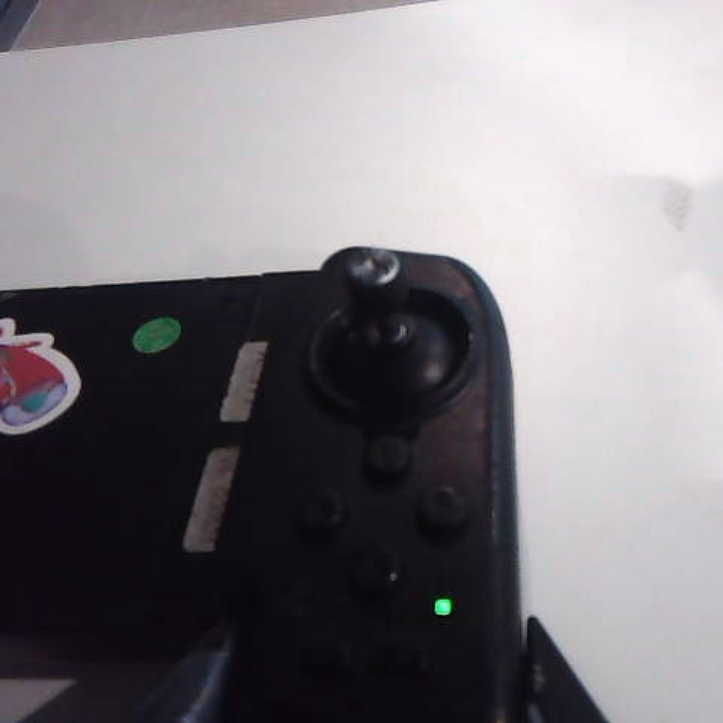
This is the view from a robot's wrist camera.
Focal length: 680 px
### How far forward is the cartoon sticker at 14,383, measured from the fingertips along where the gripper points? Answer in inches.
around 2.1 inches

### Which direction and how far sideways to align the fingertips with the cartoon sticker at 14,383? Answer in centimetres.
8.0 centimetres to the left

